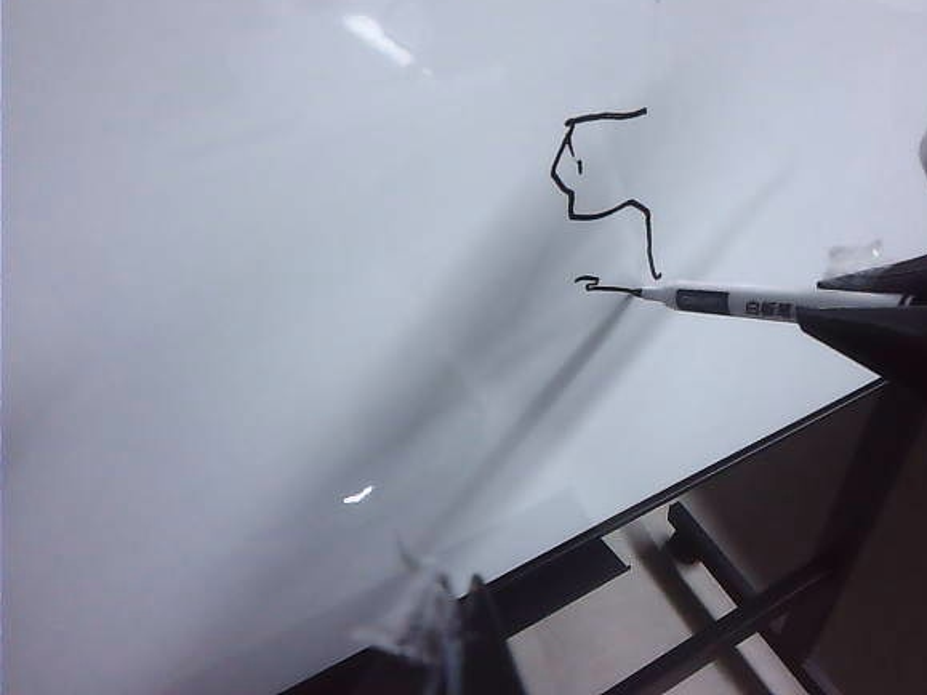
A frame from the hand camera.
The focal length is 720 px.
Measured sideways from the fingers, the position of the whiteboard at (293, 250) is 7.6 cm left.
The approach depth from the fingertips to the whiteboard is about 17.6 cm.
